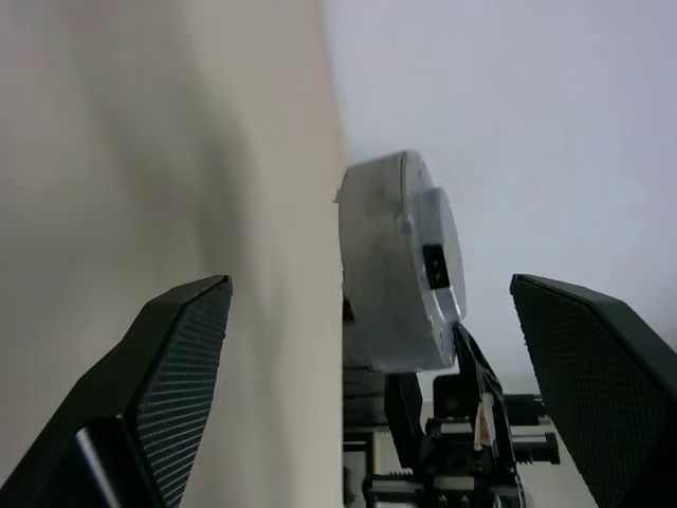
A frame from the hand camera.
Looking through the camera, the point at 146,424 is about 2.3 in away.
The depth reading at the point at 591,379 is 2.8 in.
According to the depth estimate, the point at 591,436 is 2.8 in from the camera.
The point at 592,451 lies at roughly 2.8 in from the camera.
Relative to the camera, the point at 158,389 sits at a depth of 2.4 in.
